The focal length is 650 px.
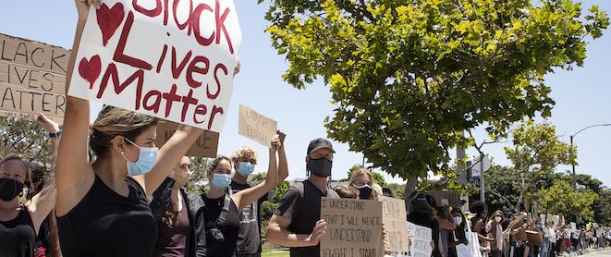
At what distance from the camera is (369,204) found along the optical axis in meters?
5.54

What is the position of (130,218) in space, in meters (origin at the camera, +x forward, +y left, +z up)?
(2.45, 0.67, -0.34)

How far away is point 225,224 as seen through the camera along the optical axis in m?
5.50

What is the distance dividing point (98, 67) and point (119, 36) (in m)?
0.18

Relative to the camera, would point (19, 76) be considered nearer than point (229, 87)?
No

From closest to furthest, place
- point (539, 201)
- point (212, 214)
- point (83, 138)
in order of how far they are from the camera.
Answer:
point (83, 138) < point (212, 214) < point (539, 201)

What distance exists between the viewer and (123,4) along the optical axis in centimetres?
265

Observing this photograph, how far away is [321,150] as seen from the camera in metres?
5.31

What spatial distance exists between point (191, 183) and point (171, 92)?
107 ft

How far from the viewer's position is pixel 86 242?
7.68ft

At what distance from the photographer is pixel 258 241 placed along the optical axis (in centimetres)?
604

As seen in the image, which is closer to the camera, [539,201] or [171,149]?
[171,149]

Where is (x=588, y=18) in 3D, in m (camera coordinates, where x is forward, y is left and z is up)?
(9.80, -4.22, 1.65)

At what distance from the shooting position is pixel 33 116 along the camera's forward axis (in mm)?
4506

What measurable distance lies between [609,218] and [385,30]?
267 feet

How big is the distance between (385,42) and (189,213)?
16.9 feet

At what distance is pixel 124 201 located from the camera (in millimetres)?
2483

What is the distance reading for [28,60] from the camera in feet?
15.5

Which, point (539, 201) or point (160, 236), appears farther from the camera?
point (539, 201)

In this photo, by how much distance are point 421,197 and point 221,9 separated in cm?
546

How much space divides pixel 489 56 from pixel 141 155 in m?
7.59

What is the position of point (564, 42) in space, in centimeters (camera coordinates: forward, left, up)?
(937, -369, 122)

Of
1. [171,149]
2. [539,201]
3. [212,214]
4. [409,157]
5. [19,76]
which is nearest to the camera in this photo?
[171,149]
